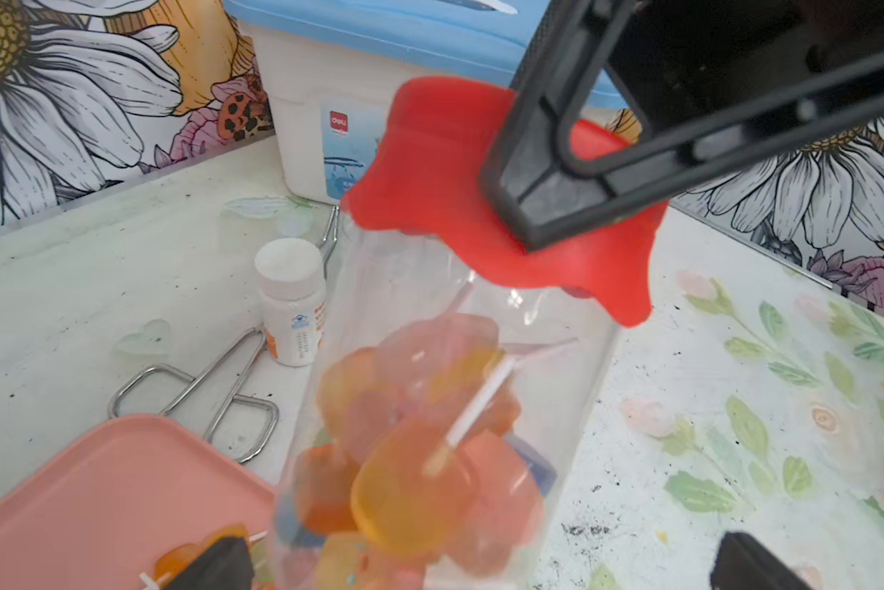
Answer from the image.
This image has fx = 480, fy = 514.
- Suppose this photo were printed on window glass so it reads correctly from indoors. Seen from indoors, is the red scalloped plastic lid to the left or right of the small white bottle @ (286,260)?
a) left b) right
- b
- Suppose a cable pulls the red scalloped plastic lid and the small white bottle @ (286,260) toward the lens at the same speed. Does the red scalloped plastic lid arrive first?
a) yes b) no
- a
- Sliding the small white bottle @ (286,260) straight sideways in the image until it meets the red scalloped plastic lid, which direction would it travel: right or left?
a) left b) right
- b
